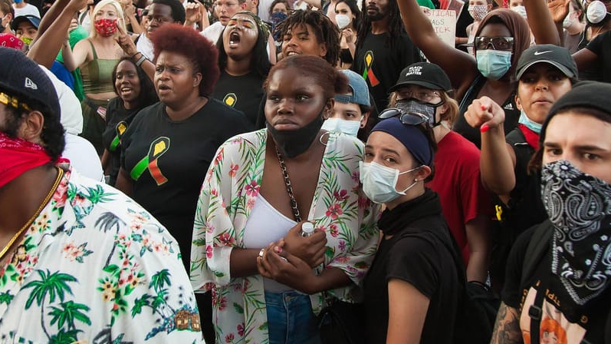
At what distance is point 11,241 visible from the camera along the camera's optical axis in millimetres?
1809

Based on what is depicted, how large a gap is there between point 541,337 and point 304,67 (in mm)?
1537

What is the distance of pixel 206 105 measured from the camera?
3.79 m

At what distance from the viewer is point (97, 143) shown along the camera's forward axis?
17.7ft

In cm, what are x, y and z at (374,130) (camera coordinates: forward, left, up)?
(281, -29, 17)

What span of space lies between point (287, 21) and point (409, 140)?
2.78 meters

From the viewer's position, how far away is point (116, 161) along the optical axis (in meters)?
4.36

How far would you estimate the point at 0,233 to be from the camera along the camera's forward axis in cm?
187

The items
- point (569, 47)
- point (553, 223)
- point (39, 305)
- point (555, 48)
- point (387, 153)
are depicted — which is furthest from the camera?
point (569, 47)

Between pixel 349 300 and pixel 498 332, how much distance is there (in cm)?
74

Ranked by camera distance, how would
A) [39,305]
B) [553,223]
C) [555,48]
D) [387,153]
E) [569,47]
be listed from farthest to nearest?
[569,47] → [555,48] → [387,153] → [553,223] → [39,305]

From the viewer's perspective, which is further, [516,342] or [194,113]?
[194,113]

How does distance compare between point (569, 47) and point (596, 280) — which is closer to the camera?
point (596, 280)

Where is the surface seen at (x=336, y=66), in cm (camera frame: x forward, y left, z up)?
(539, -25, 86)

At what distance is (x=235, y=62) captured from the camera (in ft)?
15.9

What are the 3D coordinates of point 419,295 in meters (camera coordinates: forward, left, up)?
(2.47, -0.41, -0.45)

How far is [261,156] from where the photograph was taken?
117 inches

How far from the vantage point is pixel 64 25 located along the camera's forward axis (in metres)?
3.99

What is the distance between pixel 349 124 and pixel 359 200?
2.60 ft

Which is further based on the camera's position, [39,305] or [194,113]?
[194,113]

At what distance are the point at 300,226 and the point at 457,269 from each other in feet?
2.10

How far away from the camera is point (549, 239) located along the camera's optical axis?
6.92 ft

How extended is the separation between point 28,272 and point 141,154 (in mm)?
1953
